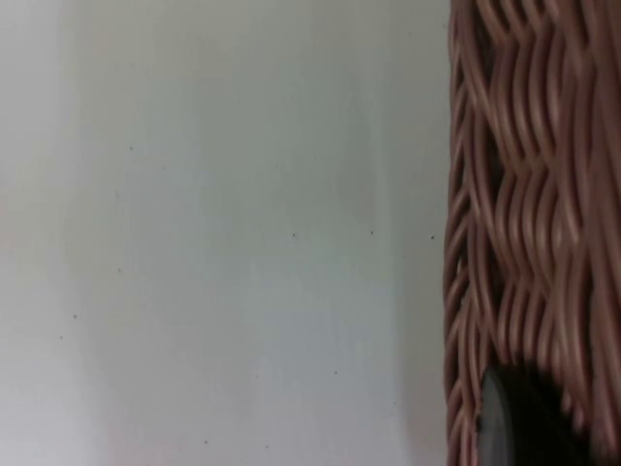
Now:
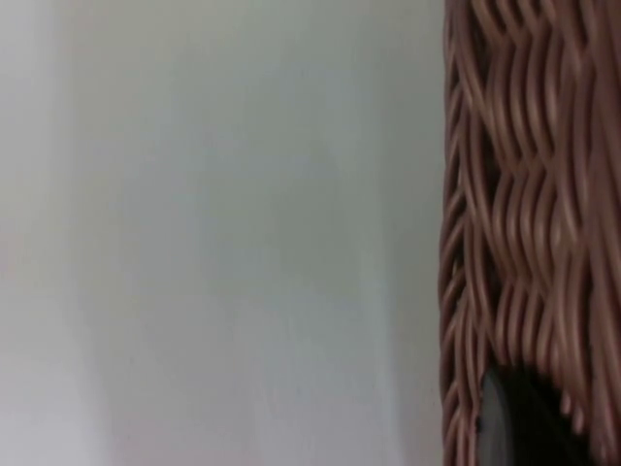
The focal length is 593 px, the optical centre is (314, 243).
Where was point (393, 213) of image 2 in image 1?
[390, 49]
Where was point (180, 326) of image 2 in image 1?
[169, 168]
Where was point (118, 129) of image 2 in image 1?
out of view
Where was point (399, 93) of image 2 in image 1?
out of view
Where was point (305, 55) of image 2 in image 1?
out of view
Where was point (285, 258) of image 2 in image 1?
[276, 99]
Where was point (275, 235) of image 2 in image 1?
[263, 73]
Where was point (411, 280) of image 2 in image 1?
[411, 122]
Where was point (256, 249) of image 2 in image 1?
[244, 87]
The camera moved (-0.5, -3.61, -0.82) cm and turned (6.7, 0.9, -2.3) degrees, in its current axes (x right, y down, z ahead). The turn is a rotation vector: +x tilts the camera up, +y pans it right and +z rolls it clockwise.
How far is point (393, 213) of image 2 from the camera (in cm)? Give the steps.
In image 1: (390, 49)
Lens distortion: small
Without the rotation = (390, 49) rotated by (-6.7, -0.9, 2.3) degrees = (385, 126)
Disparity in y = 126 - 213 = -87 px
Pixels from centre = 126 - 243 = -117 px
Depth = (focal length * move down - pixels from centre * move ahead) / disparity = (593 * (-3.61) - (-117) * (-0.82)) / (-87) = (-2140.73 - 95.94) / (-87) = -2236.67 / (-87) = 25.7 cm
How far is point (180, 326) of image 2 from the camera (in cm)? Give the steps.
In image 1: (169, 168)
Lens distortion: small
Without the rotation = (169, 168) rotated by (-6.7, -0.9, 2.3) degrees = (162, 232)
Disparity in y = 232 - 326 = -94 px
Pixels from centre = 232 - 243 = -11 px
Depth = (focal length * move down - pixels from centre * move ahead) / disparity = (593 * (-3.61) - (-11) * (-0.82)) / (-94) = (-2140.73 - 9.02) / (-94) = -2149.75 / (-94) = 22.9 cm
